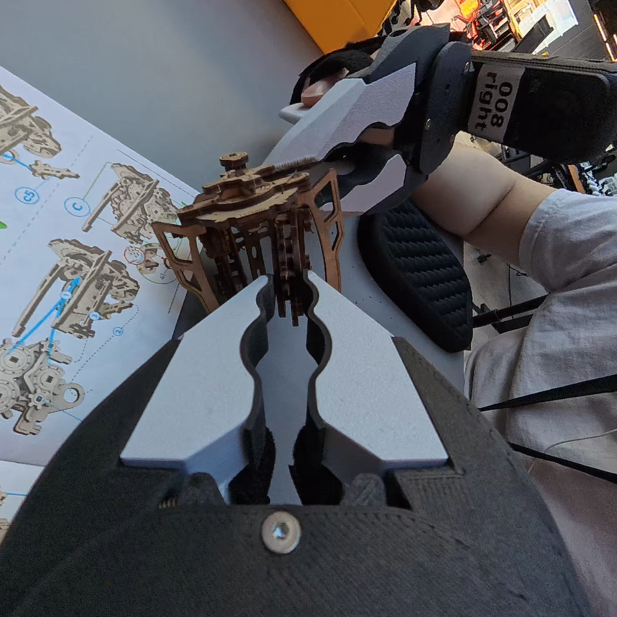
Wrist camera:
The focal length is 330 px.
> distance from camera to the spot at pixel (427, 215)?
approximately 41.9 centimeters
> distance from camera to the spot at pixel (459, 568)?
approximately 4.8 centimeters
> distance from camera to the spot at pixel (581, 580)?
approximately 24.8 centimeters
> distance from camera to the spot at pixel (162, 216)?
approximately 17.4 centimeters
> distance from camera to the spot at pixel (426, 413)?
approximately 7.5 centimeters
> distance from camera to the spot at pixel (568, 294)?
approximately 36.7 centimeters
